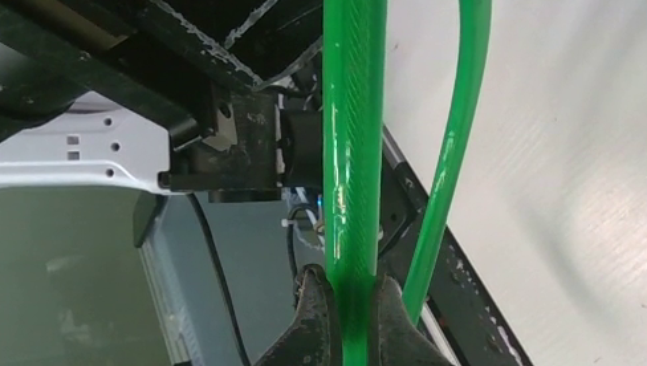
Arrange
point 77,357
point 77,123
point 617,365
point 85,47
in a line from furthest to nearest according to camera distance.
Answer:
1. point 77,357
2. point 77,123
3. point 617,365
4. point 85,47

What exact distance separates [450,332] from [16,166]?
318 mm

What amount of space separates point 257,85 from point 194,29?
0.099 feet

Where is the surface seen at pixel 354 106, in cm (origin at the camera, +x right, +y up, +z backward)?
(0.6, 1.5, -11.1)

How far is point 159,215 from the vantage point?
35.48 inches

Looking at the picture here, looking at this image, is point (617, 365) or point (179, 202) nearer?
point (617, 365)

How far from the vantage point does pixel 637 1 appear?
284 mm

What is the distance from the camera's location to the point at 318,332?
0.10 meters

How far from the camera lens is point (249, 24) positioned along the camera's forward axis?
6.26 inches

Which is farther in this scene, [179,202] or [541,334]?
[179,202]

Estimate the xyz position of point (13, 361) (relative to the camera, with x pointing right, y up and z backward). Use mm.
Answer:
(-806, -467, -1515)

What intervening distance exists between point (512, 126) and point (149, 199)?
67.9 centimetres

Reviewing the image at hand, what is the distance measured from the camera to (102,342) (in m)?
1.60

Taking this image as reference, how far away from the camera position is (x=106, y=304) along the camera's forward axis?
157.2 cm

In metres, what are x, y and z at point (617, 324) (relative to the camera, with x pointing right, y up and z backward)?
(0.157, -0.075, -0.290)

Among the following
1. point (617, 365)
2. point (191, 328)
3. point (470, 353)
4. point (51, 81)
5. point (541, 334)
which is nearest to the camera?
point (51, 81)

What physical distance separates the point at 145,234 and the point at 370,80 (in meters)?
0.88

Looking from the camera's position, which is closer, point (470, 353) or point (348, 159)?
point (348, 159)

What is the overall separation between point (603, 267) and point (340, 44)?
25.1 centimetres

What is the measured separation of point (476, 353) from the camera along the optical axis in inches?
14.57

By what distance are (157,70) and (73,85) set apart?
0.086 ft

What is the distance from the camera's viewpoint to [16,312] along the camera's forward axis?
147.6 cm

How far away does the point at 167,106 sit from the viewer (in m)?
0.16
